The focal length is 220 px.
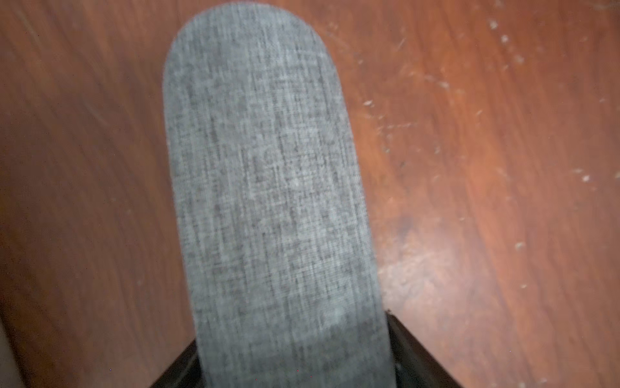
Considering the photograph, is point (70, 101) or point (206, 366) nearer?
point (206, 366)

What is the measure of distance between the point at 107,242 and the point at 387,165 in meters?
0.129

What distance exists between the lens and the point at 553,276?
101mm

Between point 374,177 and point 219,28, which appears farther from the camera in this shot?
point 374,177

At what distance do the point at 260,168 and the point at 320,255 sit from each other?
3.1 centimetres

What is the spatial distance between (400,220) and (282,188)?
0.061 meters

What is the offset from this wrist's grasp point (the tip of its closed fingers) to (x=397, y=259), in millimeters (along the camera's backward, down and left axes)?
(-4, -24, -42)

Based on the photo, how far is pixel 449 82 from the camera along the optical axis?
97 mm

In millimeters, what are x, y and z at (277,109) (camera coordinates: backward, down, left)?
(-67, -25, 9)

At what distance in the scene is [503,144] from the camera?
98 mm

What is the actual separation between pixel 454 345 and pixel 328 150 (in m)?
0.104

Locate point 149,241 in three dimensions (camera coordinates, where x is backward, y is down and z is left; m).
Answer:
(-0.097, 0.018, 0.070)

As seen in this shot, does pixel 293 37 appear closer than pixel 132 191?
Yes

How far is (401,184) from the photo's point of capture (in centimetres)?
9.8

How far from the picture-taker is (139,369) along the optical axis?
9.8cm

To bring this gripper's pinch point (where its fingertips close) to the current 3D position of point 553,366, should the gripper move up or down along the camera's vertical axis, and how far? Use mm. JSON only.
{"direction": "down", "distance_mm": 24}

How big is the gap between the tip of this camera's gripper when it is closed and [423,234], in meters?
0.064

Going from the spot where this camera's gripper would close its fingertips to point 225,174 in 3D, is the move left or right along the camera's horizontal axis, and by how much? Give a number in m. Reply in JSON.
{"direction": "left", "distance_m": 0.024}

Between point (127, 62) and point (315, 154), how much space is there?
0.096 metres

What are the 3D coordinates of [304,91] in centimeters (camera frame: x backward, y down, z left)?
(-7.0, -3.2, 0.0)

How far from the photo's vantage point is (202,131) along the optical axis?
0.213 ft

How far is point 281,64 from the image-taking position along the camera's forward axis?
0.069 metres

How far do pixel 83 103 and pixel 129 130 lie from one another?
0.076 feet

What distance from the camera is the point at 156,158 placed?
0.315ft

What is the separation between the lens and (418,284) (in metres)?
0.099
